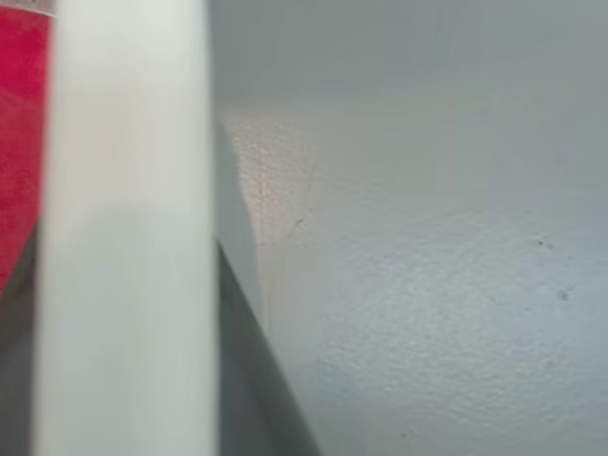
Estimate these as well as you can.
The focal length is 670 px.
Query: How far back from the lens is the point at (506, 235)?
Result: 0.202 m.
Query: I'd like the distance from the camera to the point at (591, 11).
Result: 0.212 m.
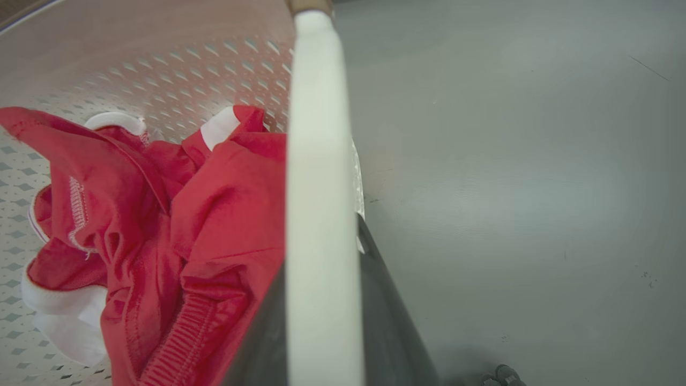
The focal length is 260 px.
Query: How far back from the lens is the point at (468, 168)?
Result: 0.308 m.
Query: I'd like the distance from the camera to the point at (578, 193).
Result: 0.292 m.
